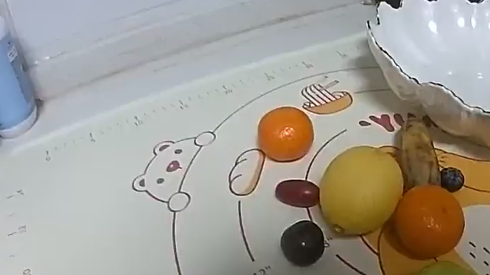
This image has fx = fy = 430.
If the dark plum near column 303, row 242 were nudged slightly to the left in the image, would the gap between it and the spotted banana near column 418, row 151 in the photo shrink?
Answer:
no
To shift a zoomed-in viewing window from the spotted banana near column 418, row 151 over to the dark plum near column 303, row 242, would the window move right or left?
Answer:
left
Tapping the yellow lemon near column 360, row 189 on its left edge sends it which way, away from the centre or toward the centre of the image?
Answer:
away from the centre
